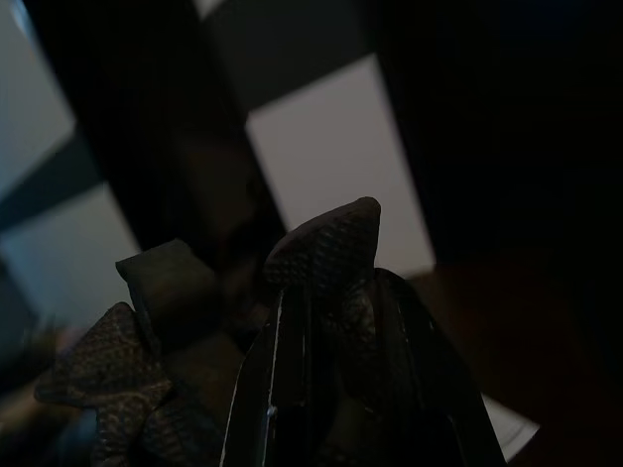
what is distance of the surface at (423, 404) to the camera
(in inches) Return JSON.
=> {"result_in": 3}
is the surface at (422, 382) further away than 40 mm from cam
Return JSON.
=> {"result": true}
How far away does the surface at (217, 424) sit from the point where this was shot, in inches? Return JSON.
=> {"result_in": 4}
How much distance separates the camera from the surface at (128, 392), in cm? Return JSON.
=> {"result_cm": 11}
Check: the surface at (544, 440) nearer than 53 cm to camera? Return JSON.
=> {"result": true}
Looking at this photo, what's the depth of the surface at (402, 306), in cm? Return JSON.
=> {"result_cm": 9}
